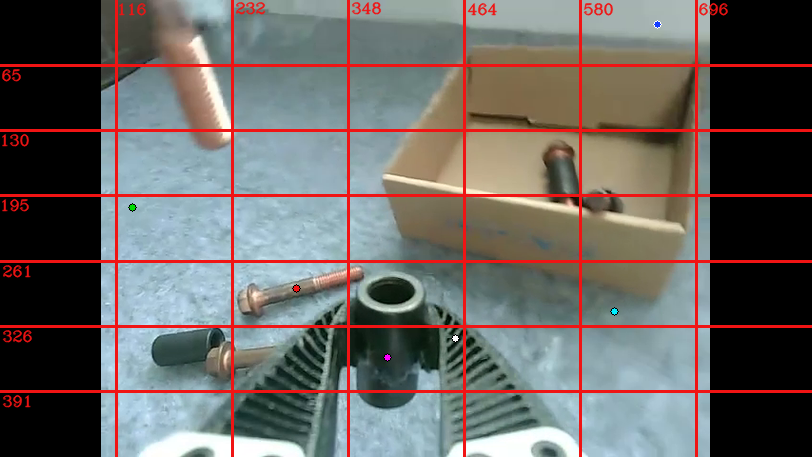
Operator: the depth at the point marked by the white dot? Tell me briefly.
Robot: About 10.7 centimetres.
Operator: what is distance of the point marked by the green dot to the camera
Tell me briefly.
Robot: Approximately 36.4 centimetres.
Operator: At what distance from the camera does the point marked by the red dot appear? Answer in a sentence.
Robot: The point marked by the red dot sits about 25.7 centimetres away.
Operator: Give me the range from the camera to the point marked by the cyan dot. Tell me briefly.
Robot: Maybe 21.8 centimetres.
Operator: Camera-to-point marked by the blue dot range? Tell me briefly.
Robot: Somewhere near 37.6 centimetres.
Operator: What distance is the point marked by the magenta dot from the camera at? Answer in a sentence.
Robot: That's 11.5 centimetres.
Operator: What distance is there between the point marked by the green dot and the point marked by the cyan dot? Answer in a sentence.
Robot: That's roughly 37.5 centimetres.
